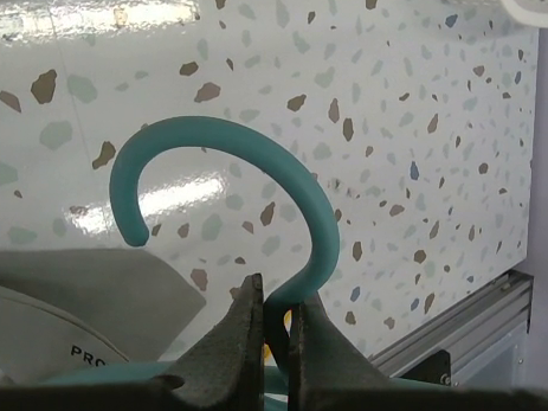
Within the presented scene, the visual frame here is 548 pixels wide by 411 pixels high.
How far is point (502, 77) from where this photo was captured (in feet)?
1.691

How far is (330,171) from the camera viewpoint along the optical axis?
16.03 inches

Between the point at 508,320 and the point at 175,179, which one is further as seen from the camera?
the point at 508,320

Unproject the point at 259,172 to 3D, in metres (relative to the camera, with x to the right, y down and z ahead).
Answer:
(-0.011, -0.026, 0.369)

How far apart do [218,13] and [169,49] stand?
44 millimetres

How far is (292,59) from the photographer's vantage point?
36.2cm

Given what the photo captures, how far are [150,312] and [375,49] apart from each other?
0.288m

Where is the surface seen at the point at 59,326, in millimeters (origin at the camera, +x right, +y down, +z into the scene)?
(-129, 73, 288)

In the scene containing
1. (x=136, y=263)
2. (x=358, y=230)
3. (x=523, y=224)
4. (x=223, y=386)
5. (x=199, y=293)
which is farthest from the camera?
(x=523, y=224)

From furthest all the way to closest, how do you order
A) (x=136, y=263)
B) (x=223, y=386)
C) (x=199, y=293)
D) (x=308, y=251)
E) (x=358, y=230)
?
(x=358, y=230)
(x=308, y=251)
(x=199, y=293)
(x=136, y=263)
(x=223, y=386)

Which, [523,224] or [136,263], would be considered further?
[523,224]

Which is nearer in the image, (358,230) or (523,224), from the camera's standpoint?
(358,230)

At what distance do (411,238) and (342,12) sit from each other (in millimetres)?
243

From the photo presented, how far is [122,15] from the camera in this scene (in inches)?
11.47

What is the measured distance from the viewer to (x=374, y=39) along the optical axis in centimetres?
40.2

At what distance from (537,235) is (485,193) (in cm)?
14.9

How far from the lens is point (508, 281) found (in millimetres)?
646

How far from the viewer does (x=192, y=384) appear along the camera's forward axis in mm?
71

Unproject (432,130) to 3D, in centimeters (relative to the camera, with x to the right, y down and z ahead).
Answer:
(16.5, -7.8, 46.9)

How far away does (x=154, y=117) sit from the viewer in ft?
1.035

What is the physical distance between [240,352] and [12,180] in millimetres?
246

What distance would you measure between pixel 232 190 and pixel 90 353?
14.7cm

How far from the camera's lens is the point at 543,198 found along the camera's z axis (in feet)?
1.974
